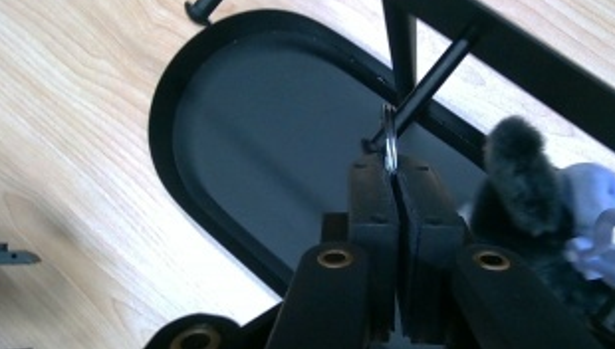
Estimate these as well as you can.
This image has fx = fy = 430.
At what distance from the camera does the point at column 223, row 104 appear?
The point at column 223, row 104 sits about 12.8 in away.
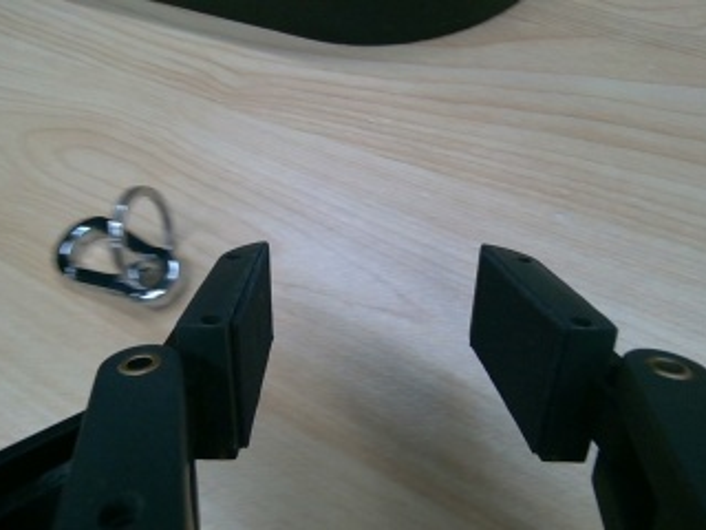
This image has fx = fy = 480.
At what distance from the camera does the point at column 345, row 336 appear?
The point at column 345, row 336 sits about 5.2 in away.
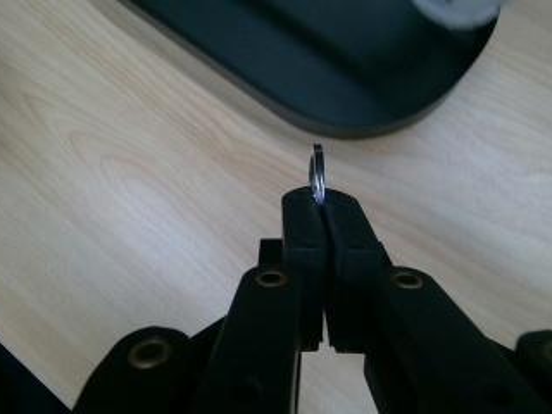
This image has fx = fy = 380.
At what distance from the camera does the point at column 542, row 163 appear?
The point at column 542, row 163 sits about 8.4 in away.
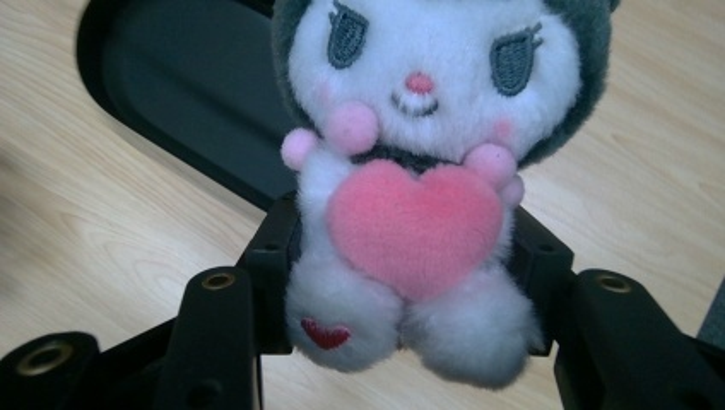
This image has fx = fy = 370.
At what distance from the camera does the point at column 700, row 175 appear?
The point at column 700, row 175 sits about 11.5 in away.
